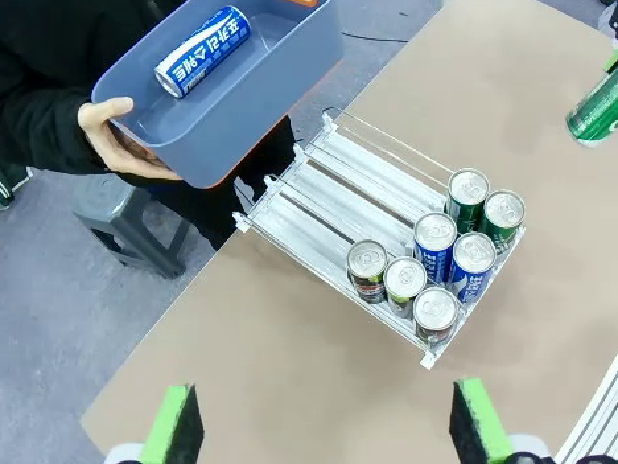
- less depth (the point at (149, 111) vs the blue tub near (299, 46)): The blue tub near (299, 46)
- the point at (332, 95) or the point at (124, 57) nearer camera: The point at (124, 57)
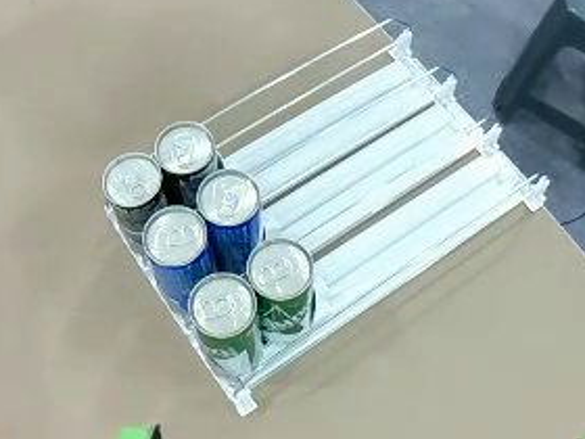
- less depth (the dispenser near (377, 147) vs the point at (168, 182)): The point at (168, 182)
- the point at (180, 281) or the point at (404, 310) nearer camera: The point at (180, 281)
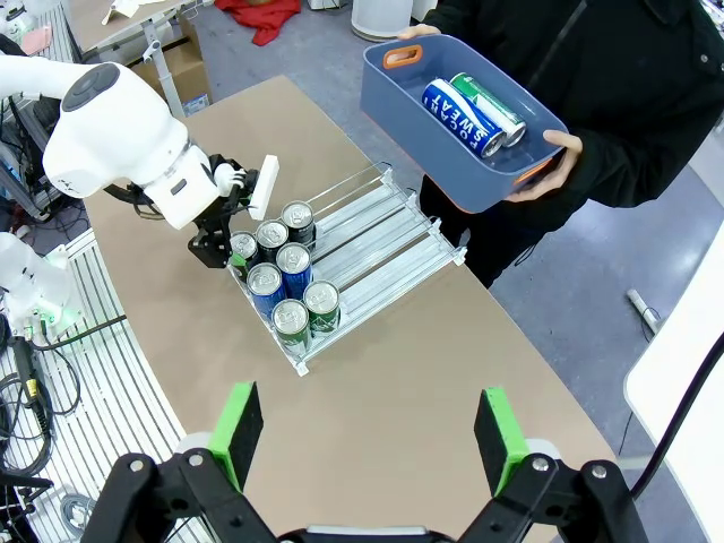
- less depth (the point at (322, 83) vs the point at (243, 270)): The point at (243, 270)
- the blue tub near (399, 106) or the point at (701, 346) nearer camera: The blue tub near (399, 106)
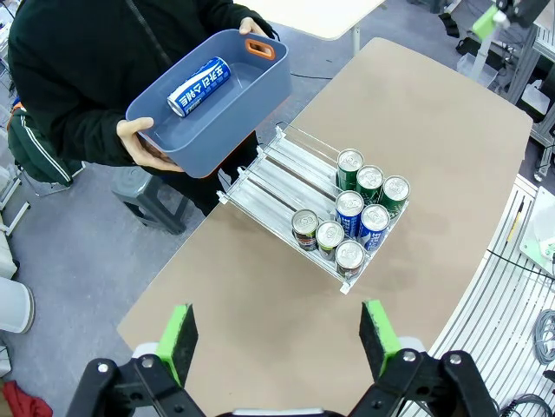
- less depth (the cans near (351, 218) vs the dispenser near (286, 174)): The cans
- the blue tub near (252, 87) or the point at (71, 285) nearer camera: The blue tub near (252, 87)
